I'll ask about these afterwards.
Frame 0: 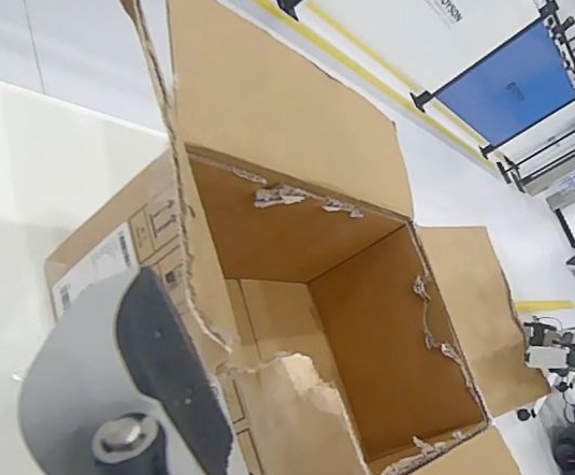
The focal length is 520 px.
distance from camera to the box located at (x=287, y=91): 44.6 cm
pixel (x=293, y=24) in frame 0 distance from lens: 272.7 cm
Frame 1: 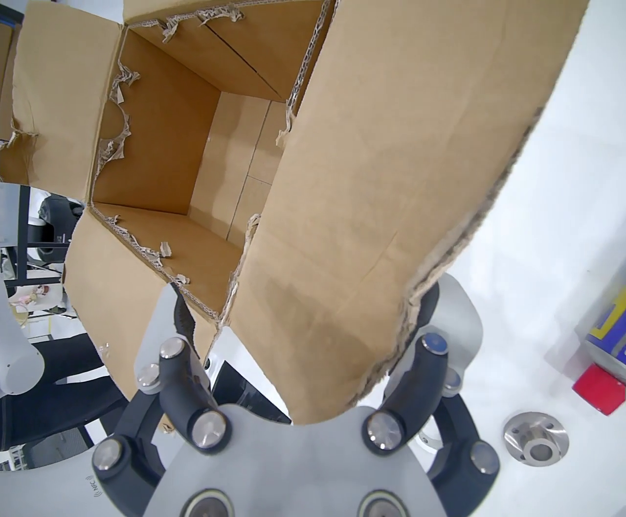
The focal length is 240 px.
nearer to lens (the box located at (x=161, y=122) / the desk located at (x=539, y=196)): The desk
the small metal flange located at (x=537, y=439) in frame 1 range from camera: 19.6 cm
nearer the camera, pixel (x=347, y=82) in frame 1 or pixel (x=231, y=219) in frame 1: Pixel (x=347, y=82) in frame 1
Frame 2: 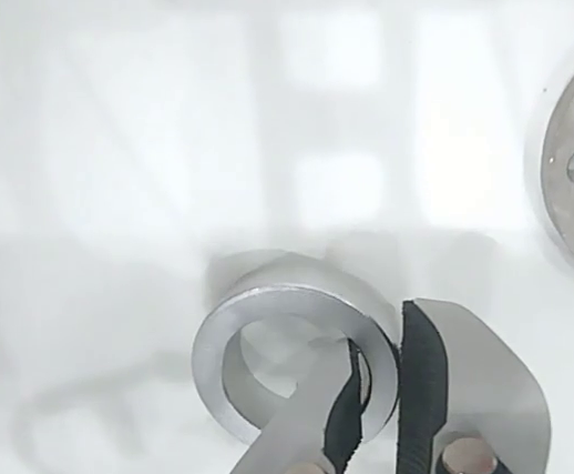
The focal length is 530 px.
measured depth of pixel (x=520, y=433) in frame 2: 7.7 cm
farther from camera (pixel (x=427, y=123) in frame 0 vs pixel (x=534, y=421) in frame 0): Pixel (x=427, y=123) in frame 0
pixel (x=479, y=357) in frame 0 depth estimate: 52.6 cm
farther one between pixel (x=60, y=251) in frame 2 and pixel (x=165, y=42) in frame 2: Pixel (x=60, y=251) in frame 2
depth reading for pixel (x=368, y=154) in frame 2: 12.0 cm
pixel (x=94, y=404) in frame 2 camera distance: 16.2 cm
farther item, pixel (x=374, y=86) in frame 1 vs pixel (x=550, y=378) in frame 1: Pixel (x=550, y=378) in frame 1
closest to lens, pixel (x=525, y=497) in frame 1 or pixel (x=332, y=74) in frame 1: Pixel (x=332, y=74) in frame 1
